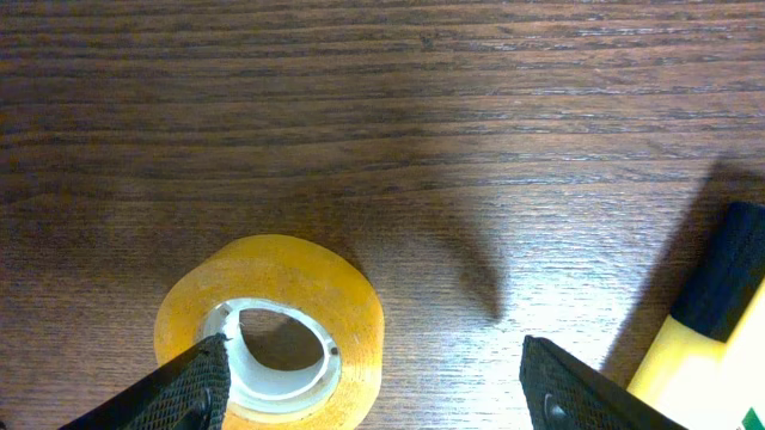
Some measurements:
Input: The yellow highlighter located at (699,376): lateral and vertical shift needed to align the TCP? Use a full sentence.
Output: The horizontal and vertical correction to target the yellow highlighter located at (699,376) is 8.0 cm right and 0.6 cm down.
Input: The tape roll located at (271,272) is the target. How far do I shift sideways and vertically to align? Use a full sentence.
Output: The in-plane displacement between the gripper axis and the tape roll located at (271,272) amounts to 2.5 cm left and 2.1 cm up.
